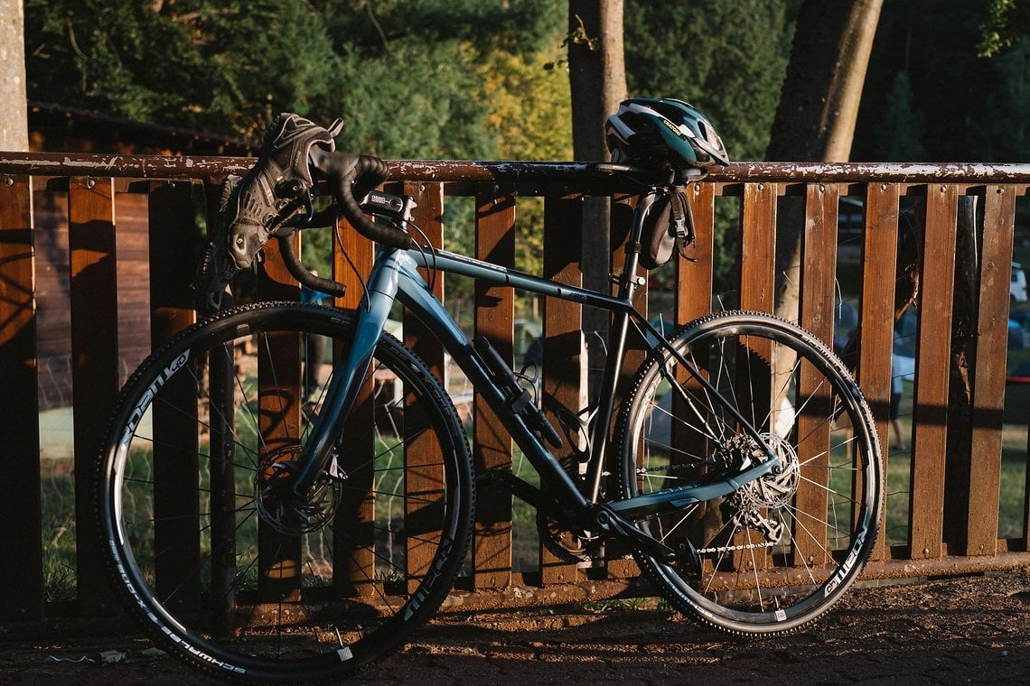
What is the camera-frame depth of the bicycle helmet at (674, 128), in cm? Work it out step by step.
Edges: (605, 128), (719, 135)
Physical size across the view ≈ 33.9 cm
Size in pixels = √((719 − 605)² + (135 − 128)²) = 114 px
Focal length ≈ 2050 px
Depth = focal length × physical size ÷ size in pixels = 2050 × 33.9 ÷ 114 = 609.6 cm
